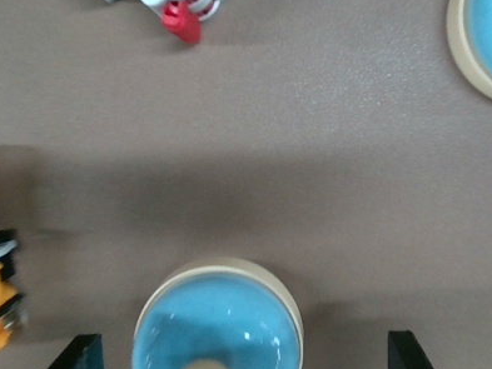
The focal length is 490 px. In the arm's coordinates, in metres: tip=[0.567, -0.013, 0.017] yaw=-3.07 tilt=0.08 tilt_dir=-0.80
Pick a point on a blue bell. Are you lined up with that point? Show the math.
Blue bell: pixel (218, 368)
Going straight down, the gripper lands at: (245, 342)
Error right in the picture ~ -0.007 m
Error up in the picture ~ -0.004 m
Picture right, in the arm's axes = (cos(yaw), sin(yaw)) = (cos(-3.07), sin(-3.07)) = (-0.997, -0.072)
Picture up, in the arm's axes = (-sin(yaw), cos(yaw)) = (0.072, -0.997)
Move = error right * picture right + error up * picture up = -0.007 * (-0.997, -0.072) + (-0.004) * (0.072, -0.997) = (0.007, 0.004) m
Target = tip + move = (0.567, -0.013) + (0.007, 0.004) = (0.574, -0.009) m
Length of the move = sqrt(0.007**2 + 0.004**2) = 0.008 m
Lined up (within 0.02 m)? 0.008 < 0.02, so yes
